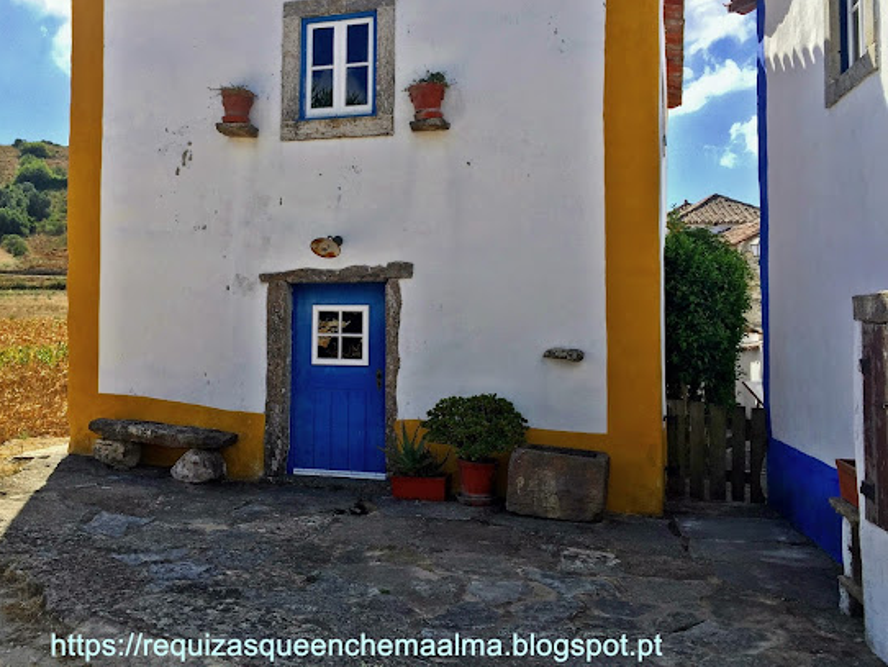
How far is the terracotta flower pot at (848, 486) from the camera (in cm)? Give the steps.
Edge pixels: (846, 459), (852, 506)
Actual span ≈ 26.8 cm
Span in the image = √((852 - 846)² + (506 - 459)²) = 47 px
Focal length ≈ 820 px
Distance = focal length × actual span / span in the image = 820 × 26.8 / 47 = 467.6 cm
